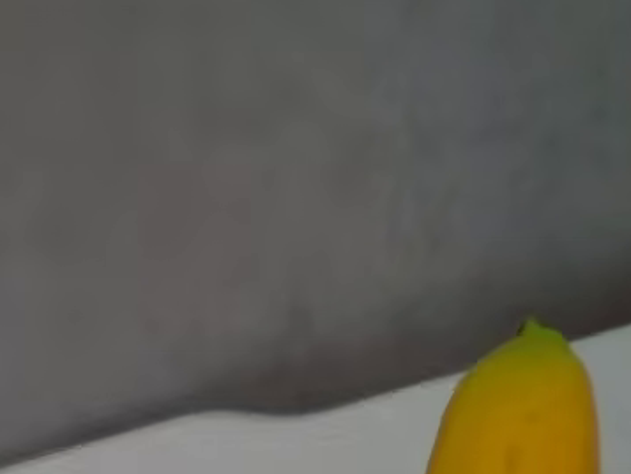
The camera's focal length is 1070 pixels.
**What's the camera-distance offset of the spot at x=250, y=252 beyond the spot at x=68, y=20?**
6.7 cm

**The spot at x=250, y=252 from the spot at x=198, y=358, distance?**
5.6 cm

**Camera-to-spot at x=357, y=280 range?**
48.6 cm

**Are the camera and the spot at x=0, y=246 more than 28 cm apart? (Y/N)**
Y

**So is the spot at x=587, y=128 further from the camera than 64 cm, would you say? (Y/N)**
N

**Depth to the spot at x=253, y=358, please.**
48.8 cm

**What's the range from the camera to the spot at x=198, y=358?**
47.9 cm

